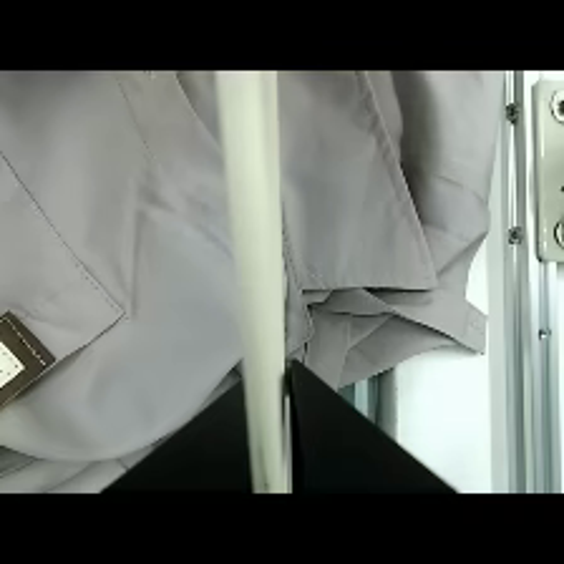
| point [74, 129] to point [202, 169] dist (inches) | 2 |
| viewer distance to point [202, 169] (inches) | 10 |
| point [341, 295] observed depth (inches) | 11 |
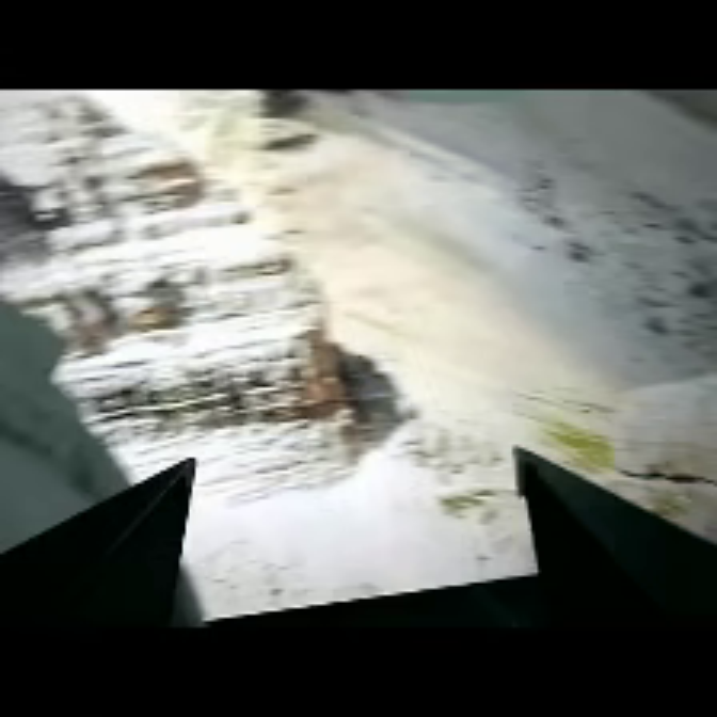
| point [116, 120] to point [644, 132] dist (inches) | 10 |
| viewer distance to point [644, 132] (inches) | 14 |
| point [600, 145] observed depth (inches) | 14 |
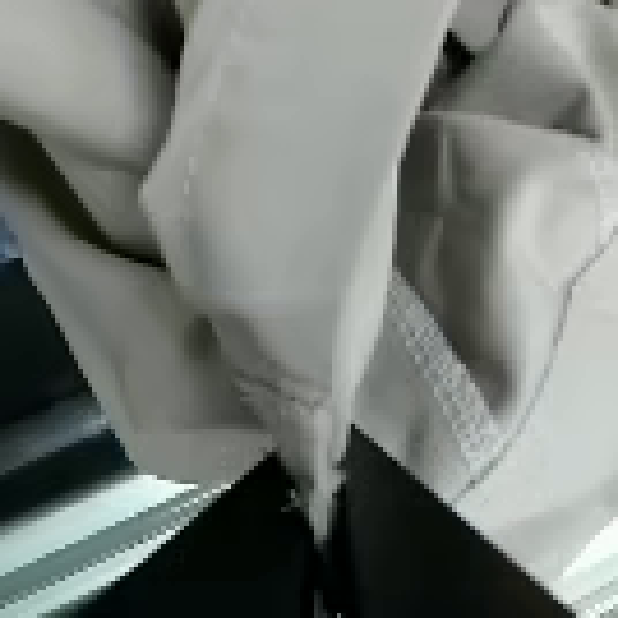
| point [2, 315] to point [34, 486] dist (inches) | 2 |
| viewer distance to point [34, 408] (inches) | 11 |
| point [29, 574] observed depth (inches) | 11 |
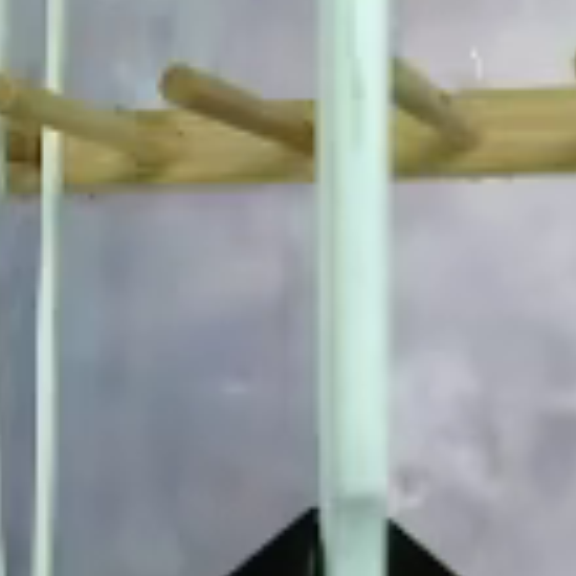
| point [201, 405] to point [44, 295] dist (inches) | 2 |
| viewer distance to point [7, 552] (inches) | 14 |
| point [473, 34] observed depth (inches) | 13 |
